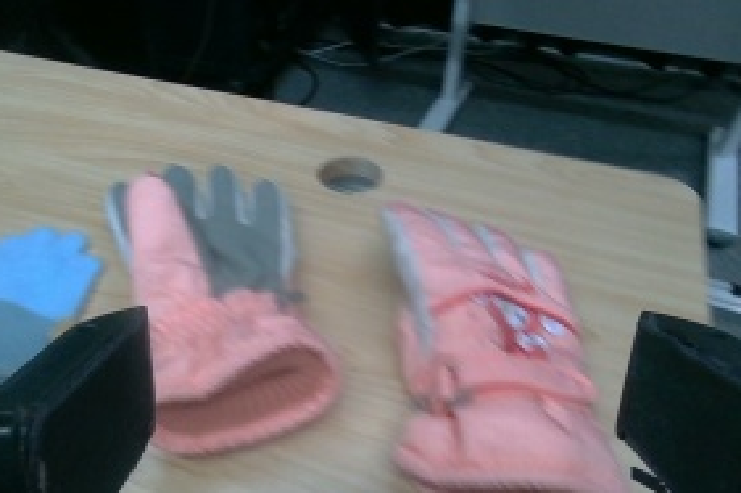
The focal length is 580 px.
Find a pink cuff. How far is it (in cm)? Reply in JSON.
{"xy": [246, 365], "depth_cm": 25.3}
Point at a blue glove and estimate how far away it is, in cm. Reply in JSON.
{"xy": [32, 267], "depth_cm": 35.8}
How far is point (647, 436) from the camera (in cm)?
8.7
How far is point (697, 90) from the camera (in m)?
1.78
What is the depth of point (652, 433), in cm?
8.6
